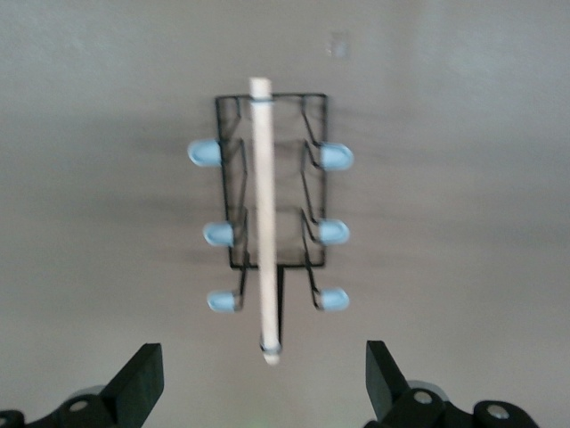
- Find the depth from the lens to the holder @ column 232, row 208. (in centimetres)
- 45.6 cm
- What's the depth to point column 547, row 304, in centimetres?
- 50.5 cm
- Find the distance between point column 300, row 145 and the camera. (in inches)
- 16.8 in
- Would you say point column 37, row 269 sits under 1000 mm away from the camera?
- Yep
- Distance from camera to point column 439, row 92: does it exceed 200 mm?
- Yep
